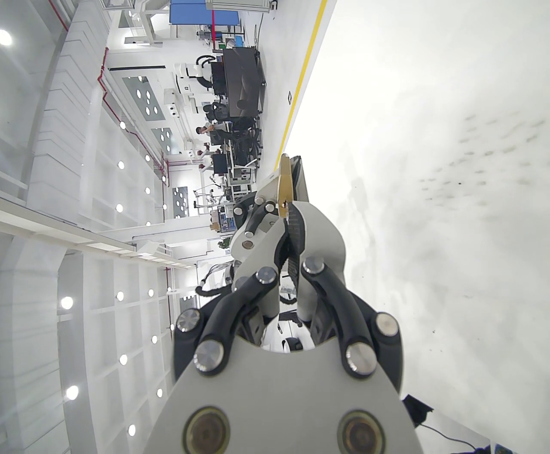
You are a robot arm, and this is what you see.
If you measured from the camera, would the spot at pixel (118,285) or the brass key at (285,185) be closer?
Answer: brass key at (285,185)
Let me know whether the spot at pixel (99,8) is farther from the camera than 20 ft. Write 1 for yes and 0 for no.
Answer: 0
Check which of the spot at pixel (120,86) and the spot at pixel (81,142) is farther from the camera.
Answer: spot at pixel (120,86)
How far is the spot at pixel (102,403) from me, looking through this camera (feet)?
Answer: 9.4
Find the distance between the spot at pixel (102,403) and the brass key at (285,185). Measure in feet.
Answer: 16.2
